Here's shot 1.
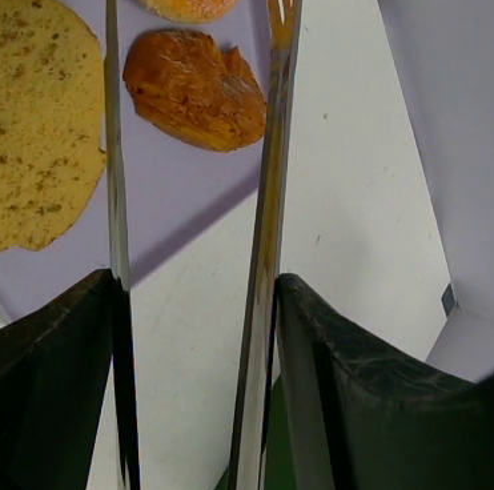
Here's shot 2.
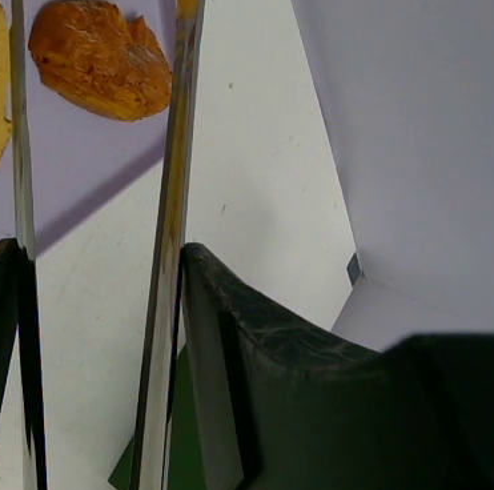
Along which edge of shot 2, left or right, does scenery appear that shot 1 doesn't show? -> Right
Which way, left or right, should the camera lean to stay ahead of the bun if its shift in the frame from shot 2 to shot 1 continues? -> Right
